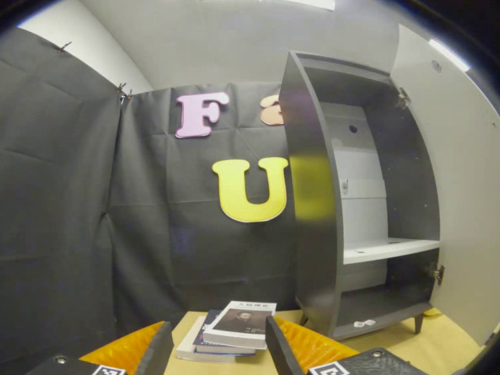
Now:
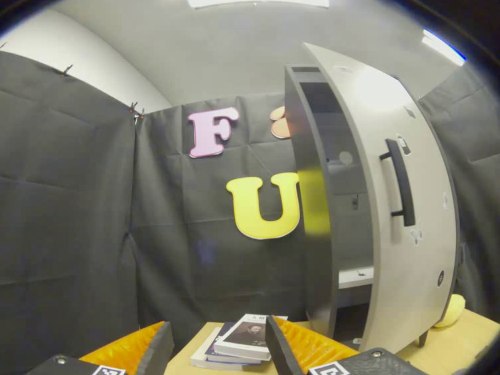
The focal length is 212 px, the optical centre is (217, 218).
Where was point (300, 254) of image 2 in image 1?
[288, 239]
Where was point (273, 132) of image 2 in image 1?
[262, 119]
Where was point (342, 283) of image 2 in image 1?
[345, 257]
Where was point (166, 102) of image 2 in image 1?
[149, 86]
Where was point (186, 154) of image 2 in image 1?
[172, 134]
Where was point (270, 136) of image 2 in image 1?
[259, 122]
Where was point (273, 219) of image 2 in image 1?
[259, 202]
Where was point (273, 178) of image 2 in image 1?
[260, 161]
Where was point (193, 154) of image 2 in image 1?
[179, 134]
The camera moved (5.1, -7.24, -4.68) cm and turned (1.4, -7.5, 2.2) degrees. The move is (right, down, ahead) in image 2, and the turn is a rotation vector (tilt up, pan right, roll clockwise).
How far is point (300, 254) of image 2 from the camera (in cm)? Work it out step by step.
Match in image 1: (288, 239)
Lens distortion: too large to triangulate
Depth ≈ 91.7 cm
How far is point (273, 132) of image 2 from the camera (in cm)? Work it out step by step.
Match in image 1: (262, 119)
Lens distortion: too large to triangulate
Depth ≈ 102.4 cm
